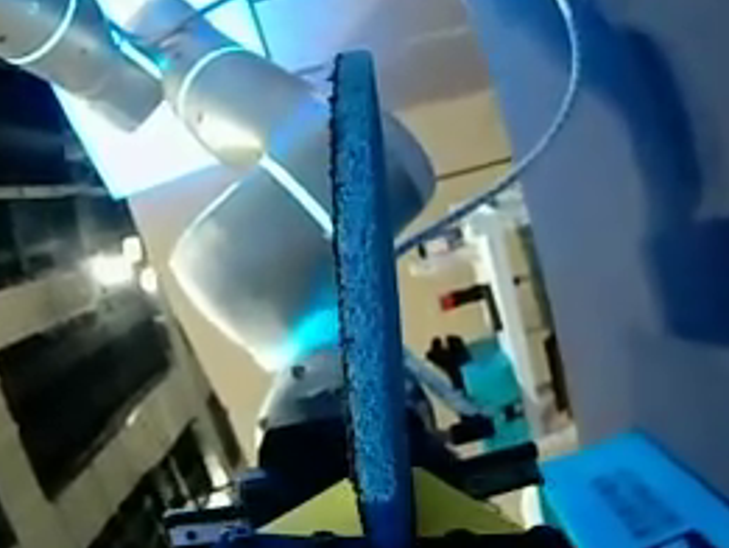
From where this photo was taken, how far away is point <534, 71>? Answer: 0.68 m
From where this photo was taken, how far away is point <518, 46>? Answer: 0.72 m
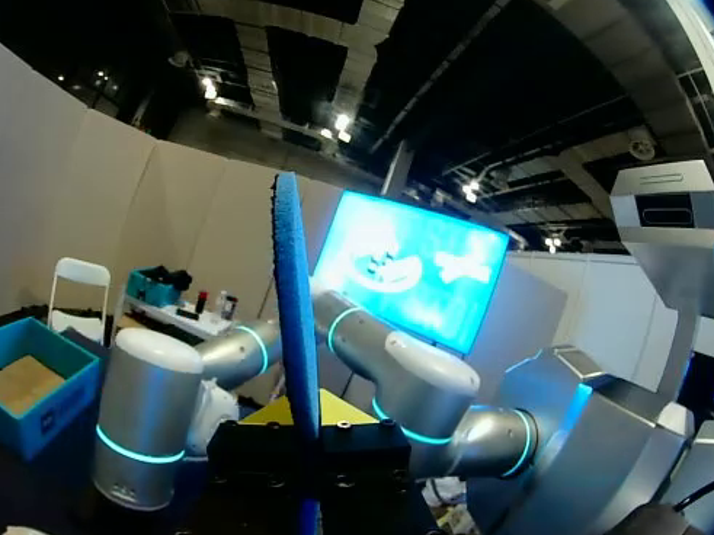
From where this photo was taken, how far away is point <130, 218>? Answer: 2.22 m
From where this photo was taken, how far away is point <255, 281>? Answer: 2.25 m
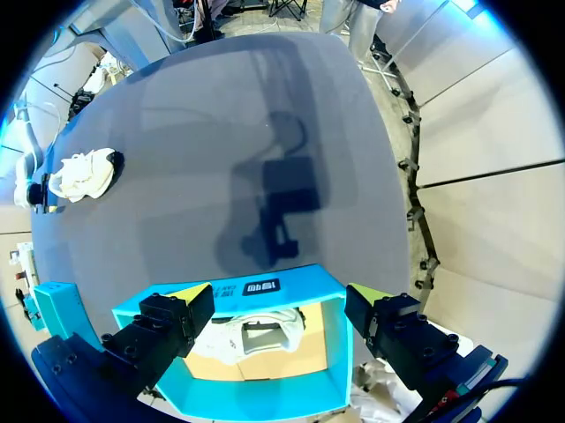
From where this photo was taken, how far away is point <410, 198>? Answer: 1.18 m
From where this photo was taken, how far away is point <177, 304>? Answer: 0.07 m
